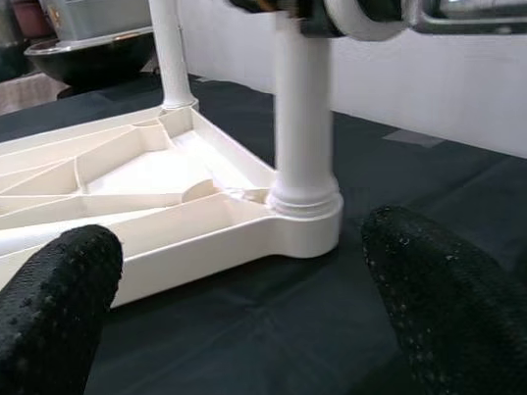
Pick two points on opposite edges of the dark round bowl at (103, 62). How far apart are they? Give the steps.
True size: about 27.0 cm
Opposite edges: (36, 67), (149, 59)
Size in pixels = sqrt((149 - 36)^2 + (67 - 59)^2) = 113 px
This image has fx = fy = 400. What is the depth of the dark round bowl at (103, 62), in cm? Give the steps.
Distance from the camera = focal length * true size / size in pixels = 400 * 27.0 / 113 = 95.6 cm
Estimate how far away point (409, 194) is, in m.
0.373
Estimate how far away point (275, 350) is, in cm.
24.6
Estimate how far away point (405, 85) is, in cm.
51.8
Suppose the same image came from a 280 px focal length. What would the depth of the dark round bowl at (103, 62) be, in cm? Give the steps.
Distance from the camera = focal length * true size / size in pixels = 280 * 27.0 / 113 = 66.9 cm
